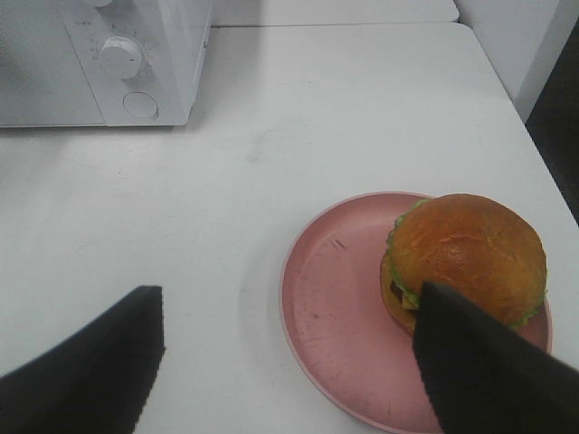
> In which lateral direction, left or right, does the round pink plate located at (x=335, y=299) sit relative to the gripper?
Should be right.
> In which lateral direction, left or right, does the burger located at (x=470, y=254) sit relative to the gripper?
Should be right.
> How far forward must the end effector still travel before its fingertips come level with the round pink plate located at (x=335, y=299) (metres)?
Something like 0.224 metres.
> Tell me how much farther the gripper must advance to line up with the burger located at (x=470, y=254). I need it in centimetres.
16.2 centimetres in the pointing direction.
